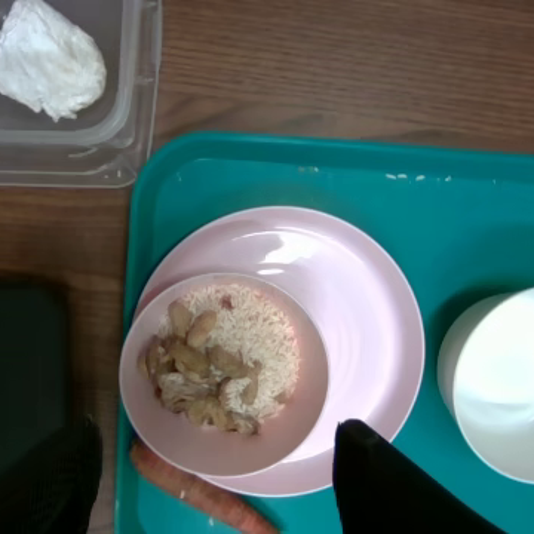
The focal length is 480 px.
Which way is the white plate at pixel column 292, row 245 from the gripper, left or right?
The white plate at pixel column 292, row 245 lies to the gripper's right.
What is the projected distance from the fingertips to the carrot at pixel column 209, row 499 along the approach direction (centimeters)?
The forward distance from the fingertips along the gripper's axis to the carrot at pixel column 209, row 499 is 13.9 cm.
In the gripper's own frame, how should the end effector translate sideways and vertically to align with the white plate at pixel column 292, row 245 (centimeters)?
Aligning the claw with the white plate at pixel column 292, row 245 in the gripper's own frame takes 4.7 cm to the right and 5.2 cm down.
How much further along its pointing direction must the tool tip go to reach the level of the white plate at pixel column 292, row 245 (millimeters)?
The forward offset of the white plate at pixel column 292, row 245 from the gripper's fingertips along the gripper's pointing direction is 216 mm.
